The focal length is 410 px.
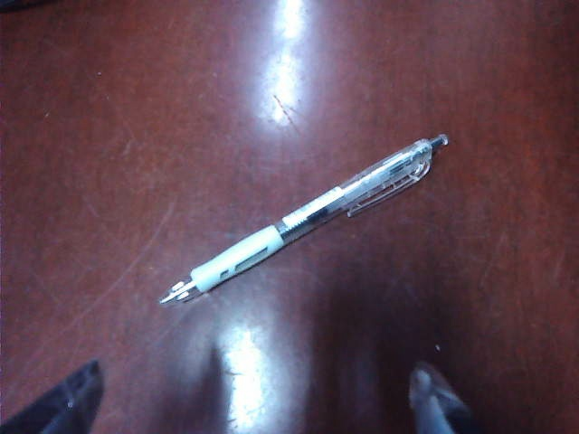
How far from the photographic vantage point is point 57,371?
171 mm

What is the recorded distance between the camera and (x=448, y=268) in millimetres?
175

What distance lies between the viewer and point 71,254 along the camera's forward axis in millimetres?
186

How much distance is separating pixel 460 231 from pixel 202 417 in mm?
132

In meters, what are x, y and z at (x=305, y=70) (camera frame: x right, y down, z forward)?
(0.004, -0.074, 0.207)

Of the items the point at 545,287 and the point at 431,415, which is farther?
the point at 545,287

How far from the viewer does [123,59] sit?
215 mm

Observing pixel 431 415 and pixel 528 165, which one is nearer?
pixel 431 415

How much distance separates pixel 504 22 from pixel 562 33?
29mm

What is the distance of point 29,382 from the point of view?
170mm

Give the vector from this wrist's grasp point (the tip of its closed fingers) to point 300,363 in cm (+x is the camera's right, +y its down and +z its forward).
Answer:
(1.1, 2.1, 7.2)

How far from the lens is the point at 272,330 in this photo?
171 millimetres

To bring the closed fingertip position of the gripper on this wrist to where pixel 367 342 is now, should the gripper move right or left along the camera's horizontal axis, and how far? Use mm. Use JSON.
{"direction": "right", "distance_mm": 38}

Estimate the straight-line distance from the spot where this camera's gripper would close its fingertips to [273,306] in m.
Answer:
0.079

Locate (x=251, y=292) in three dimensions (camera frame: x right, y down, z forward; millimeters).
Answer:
(-20, 32, 176)

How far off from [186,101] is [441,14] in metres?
0.138

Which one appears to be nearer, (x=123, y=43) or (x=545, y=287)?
(x=545, y=287)

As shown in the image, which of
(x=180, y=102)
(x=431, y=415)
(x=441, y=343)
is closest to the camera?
(x=431, y=415)

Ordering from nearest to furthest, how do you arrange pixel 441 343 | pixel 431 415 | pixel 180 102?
pixel 431 415
pixel 441 343
pixel 180 102

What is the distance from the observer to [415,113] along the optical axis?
7.75 inches

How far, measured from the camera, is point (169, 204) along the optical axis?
190mm

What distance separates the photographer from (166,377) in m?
0.168

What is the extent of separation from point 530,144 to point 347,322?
11.7cm

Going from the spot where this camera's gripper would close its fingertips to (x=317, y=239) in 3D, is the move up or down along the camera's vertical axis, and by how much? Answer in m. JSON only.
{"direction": "up", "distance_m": 0.029}

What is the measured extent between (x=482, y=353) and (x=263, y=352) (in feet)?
0.287

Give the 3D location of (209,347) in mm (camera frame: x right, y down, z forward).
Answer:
(-36, 54, 170)

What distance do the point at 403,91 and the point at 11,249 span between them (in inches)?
7.77
